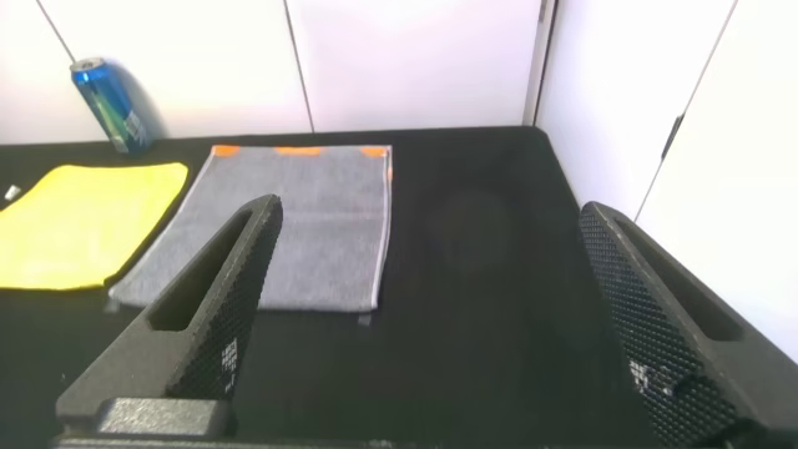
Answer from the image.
**Question:** Is it left or right that the yellow towel @ [76, 226] needs to move in order to be horizontally centred in the image?
**Answer:** right

**Question:** Is the blue container @ [97, 82] too wide to fit in a gripper that opens to 30mm?
**Answer:** yes

**Question:** To put the grey towel @ [328, 180] where the yellow towel @ [76, 226] is, should it go right or left in the photo?
**Answer:** left

**Question:** If the robot picked up the grey towel @ [328, 180], would it need to carry it left or right to reach the blue container @ [97, 82]?
**Answer:** left

**Question:** which way does the yellow towel @ [76, 226] move in the image to get to the blue container @ [97, 82], up or down?
**Answer:** up

